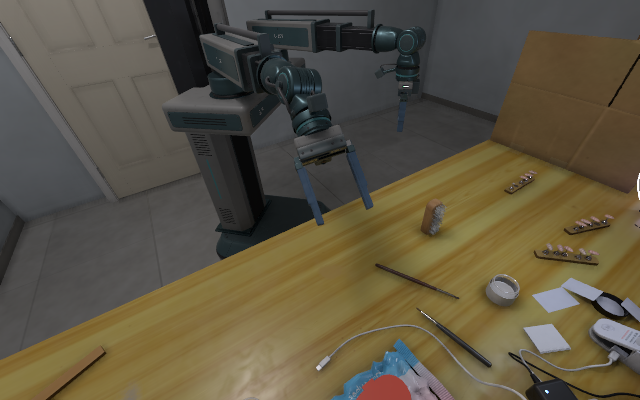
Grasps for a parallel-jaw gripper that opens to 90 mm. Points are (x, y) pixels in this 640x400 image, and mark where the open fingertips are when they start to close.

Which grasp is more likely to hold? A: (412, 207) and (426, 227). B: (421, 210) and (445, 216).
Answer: B

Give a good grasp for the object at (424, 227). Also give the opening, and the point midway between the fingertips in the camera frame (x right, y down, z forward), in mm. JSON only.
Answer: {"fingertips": [[420, 210], [446, 217]], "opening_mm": 58, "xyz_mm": [257, 32, 620]}

